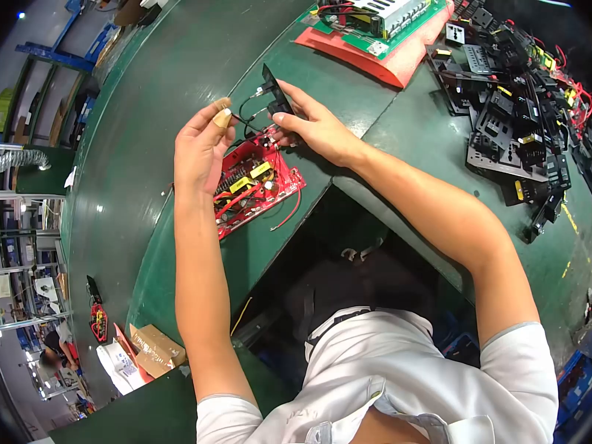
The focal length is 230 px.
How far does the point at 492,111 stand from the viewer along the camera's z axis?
0.20 meters

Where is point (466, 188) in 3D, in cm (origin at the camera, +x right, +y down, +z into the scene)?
(25.6, -5.2, 26.7)

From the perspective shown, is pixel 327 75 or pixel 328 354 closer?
pixel 327 75

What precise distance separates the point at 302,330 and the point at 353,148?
40.9 cm

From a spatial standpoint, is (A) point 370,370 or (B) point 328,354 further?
(B) point 328,354

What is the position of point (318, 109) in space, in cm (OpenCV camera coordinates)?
(3.0, -15.1, 27.5)

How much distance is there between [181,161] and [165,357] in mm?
465

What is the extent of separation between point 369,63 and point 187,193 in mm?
357

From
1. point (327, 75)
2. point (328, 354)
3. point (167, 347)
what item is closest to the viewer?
point (327, 75)

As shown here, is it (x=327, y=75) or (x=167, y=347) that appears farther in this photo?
(x=167, y=347)

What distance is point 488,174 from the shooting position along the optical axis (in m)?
0.25

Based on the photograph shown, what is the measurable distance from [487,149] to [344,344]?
40.6 centimetres

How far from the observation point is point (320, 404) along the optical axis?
7.85 inches

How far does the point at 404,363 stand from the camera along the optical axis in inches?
8.67

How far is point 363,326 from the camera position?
0.37 metres

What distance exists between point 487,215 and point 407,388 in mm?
222

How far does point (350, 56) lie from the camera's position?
1.043ft

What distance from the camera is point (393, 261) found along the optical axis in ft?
1.60

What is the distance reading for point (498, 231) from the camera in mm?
187

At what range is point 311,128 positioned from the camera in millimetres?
265

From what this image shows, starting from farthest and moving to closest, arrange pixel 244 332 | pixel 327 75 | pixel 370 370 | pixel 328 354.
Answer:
pixel 244 332 → pixel 328 354 → pixel 327 75 → pixel 370 370

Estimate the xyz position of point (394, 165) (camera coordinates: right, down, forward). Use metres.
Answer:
(0.119, -0.069, 0.250)

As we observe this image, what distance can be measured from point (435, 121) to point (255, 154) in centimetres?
30.3
